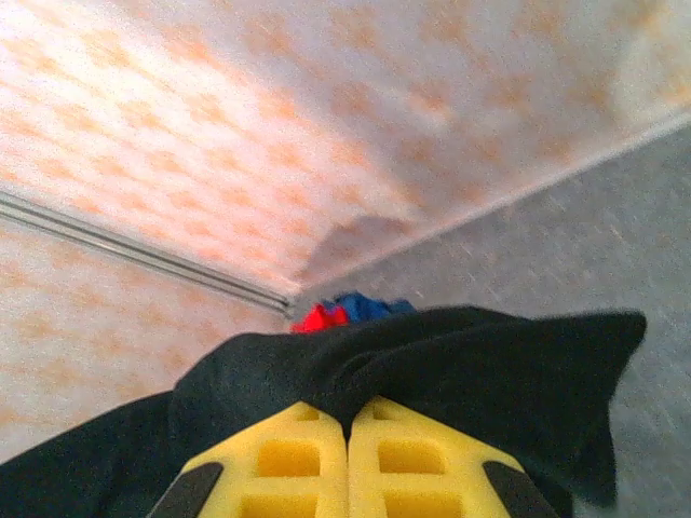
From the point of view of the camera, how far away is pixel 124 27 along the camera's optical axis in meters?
0.45

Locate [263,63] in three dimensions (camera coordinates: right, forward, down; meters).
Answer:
(-0.099, 0.482, -0.221)

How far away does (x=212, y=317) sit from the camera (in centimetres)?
93.8

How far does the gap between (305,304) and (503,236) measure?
0.49m

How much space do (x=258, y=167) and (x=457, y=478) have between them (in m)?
0.62

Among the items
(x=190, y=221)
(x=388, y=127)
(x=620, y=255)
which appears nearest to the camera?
(x=620, y=255)

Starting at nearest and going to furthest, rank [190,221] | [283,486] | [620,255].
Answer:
1. [283,486]
2. [620,255]
3. [190,221]

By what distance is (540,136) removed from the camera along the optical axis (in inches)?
21.87

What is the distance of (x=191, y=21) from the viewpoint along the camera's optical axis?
0.44 m

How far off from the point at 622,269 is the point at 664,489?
0.728 ft

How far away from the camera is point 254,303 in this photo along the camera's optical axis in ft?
3.35

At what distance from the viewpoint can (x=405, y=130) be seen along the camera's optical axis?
560 millimetres

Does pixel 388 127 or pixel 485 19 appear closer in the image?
pixel 485 19

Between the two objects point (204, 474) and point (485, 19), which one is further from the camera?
point (485, 19)

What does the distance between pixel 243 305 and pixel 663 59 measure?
0.87m

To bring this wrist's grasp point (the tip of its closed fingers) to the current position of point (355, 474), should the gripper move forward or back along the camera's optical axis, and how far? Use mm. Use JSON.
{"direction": "back", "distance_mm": 33}

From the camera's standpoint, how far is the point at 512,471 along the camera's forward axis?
6.1 cm

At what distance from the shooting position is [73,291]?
76.8 cm

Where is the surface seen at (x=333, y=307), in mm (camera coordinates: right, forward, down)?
(-31, 788, 96)

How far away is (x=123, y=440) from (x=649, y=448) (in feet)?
1.52

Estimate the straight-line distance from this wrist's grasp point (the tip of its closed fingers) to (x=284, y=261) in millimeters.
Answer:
814

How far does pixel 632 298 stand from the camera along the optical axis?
463 millimetres

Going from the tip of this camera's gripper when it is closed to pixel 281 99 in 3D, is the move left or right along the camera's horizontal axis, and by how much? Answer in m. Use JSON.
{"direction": "left", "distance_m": 0.086}

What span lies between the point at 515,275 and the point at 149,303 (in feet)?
2.28

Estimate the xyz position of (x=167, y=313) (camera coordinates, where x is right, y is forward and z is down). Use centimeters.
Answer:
(-37.8, 87.2, 12.0)

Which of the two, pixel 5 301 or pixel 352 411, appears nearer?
pixel 352 411

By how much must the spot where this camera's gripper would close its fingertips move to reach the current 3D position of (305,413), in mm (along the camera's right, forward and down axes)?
(-9, -13, -5)
